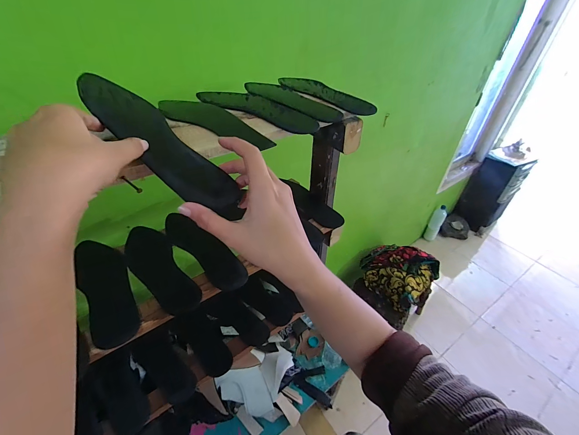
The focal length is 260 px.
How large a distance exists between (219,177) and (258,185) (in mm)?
65

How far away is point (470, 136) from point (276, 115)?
2.310 metres

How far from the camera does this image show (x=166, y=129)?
0.299 meters

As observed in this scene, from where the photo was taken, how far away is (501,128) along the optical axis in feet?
6.506

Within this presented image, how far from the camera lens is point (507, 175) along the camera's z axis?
207.1 centimetres

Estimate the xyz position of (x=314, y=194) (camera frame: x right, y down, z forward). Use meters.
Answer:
(0.062, -0.056, 0.637)

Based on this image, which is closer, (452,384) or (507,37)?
(452,384)

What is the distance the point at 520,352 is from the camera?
146.9cm

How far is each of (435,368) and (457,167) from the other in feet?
7.228

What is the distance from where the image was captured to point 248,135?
327mm

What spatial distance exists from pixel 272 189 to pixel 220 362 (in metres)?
0.469

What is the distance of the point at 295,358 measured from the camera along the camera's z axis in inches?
31.53

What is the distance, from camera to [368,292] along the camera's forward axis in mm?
1462

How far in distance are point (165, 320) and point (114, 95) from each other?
0.990 feet

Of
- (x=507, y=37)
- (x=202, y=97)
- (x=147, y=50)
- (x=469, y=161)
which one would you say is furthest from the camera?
(x=469, y=161)

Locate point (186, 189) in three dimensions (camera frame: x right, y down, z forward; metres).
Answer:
(-0.096, -0.026, 0.243)

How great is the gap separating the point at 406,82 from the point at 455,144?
701 millimetres

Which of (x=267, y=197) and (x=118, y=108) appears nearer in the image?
(x=267, y=197)

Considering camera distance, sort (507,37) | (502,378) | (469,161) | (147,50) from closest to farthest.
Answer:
1. (147,50)
2. (507,37)
3. (502,378)
4. (469,161)

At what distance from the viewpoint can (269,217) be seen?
0.739 feet

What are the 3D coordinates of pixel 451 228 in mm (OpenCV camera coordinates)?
(1305, 91, 2098)

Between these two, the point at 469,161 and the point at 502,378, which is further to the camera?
the point at 469,161

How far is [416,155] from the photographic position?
4.655 ft
